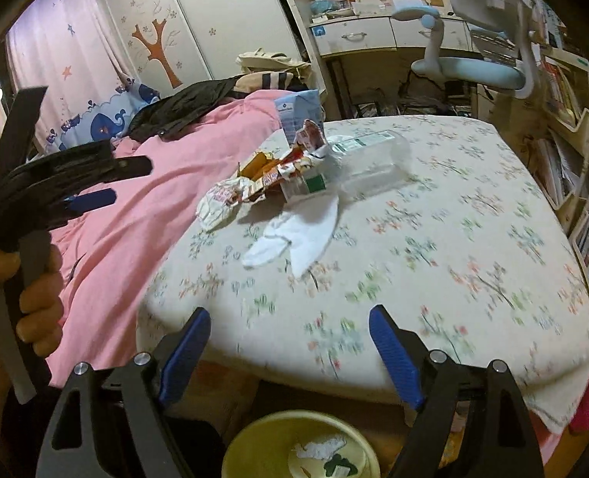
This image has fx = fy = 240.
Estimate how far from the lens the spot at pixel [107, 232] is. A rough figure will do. 31 cm.
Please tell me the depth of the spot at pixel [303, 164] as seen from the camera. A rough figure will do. That's 22 cm.
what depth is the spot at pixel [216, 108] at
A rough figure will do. 69 cm from the camera.
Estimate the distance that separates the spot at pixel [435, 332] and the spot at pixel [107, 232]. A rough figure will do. Looks like 46 cm.
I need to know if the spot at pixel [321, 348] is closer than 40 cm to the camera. Yes
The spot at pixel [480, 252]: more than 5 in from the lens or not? Yes
